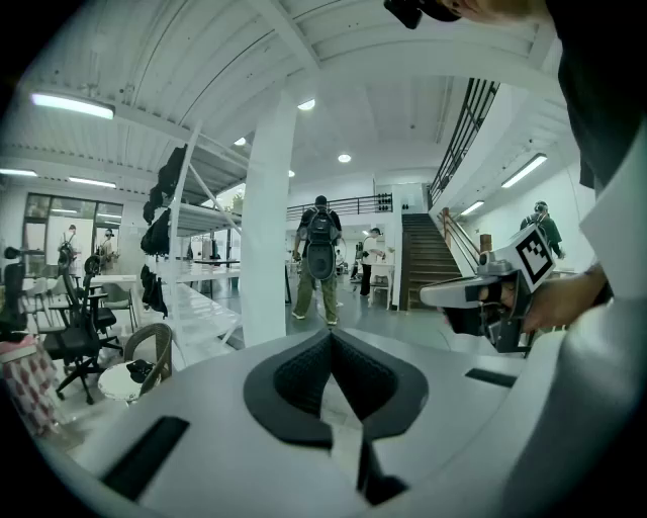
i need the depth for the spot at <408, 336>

Somewhere near 152.0 centimetres.

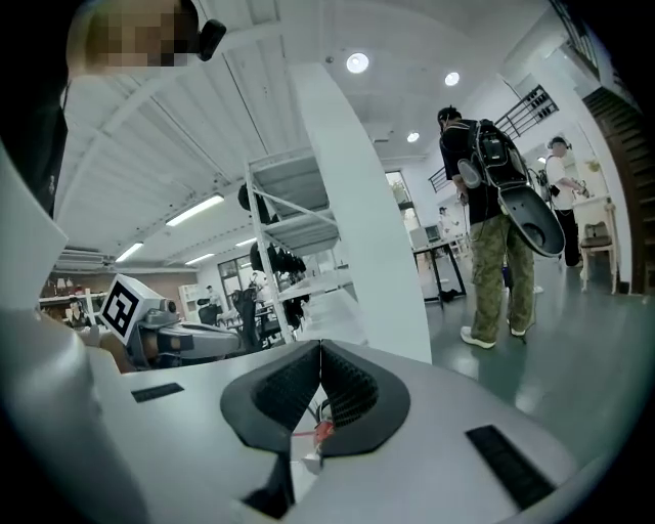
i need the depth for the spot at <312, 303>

Somewhere near 208.2 centimetres.

